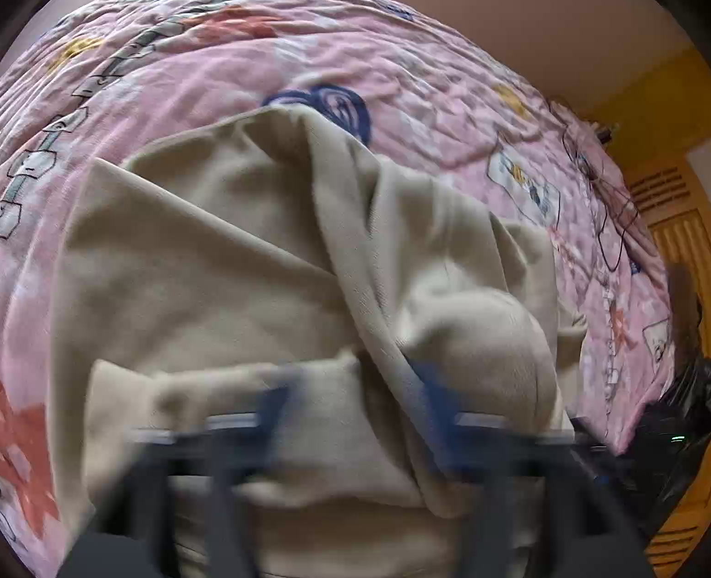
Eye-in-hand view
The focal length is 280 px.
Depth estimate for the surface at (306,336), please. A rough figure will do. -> Roughly 18 cm.
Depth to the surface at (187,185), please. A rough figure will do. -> Roughly 17 cm.
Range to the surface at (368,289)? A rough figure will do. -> Roughly 14 cm.
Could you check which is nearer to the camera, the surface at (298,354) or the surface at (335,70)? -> The surface at (298,354).
